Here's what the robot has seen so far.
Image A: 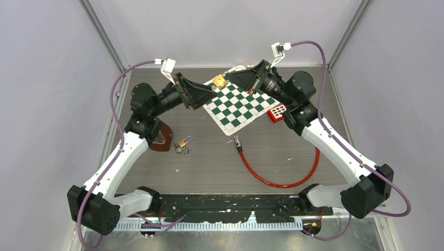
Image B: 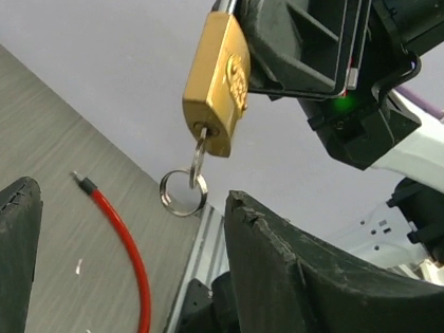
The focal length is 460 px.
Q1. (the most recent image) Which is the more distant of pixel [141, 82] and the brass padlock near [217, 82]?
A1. Pixel [141, 82]

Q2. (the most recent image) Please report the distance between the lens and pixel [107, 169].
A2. ~78.1 centimetres

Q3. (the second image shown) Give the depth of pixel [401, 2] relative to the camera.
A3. ~28.9 centimetres

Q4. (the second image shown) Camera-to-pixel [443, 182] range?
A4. ~46.1 centimetres

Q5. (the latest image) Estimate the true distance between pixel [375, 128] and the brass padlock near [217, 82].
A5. ~24.2 centimetres

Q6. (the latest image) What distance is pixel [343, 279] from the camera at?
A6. ~7.8 centimetres

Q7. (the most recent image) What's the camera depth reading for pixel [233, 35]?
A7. ~14.5 centimetres

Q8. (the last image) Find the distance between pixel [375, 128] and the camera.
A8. ~34.8 centimetres

